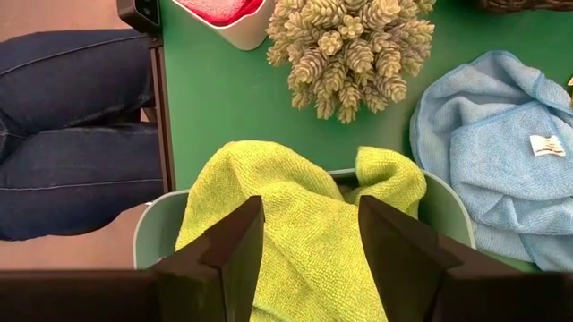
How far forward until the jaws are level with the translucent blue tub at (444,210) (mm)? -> 99 mm from the fingertips.
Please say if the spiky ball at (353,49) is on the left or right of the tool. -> right
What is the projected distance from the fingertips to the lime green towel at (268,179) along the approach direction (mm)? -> 95 mm in the pointing direction.
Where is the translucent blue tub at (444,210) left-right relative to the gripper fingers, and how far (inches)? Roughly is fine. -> 4 in right, more or less.
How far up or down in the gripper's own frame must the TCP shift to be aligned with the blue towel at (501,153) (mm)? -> The gripper should go 37 mm down.
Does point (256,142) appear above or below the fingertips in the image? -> In the image, point (256,142) is above the fingertips.
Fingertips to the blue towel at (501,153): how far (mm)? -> Close to 267 mm.
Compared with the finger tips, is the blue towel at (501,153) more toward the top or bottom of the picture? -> The blue towel at (501,153) is closer to the top edge than the finger tips.
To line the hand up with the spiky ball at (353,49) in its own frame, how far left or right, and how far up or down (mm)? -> The gripper should go 40 mm right and 57 mm up.
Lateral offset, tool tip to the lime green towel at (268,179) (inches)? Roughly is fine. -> 1 in left, approximately.
